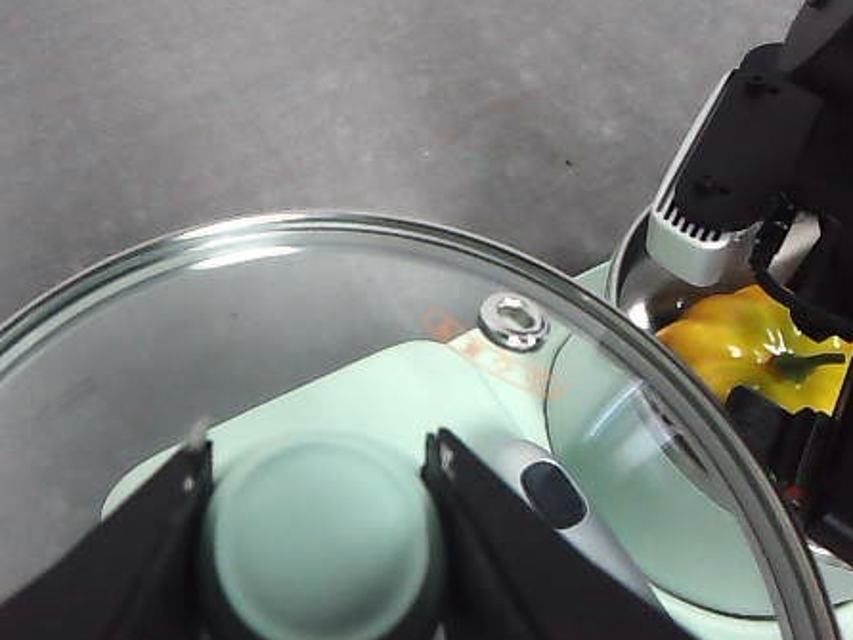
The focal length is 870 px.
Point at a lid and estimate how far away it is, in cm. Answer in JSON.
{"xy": [44, 423], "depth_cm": 15.3}
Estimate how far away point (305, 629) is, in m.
0.093
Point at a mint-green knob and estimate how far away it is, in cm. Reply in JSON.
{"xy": [320, 543], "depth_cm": 10.0}
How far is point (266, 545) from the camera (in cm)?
9.9
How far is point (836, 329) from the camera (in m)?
0.247
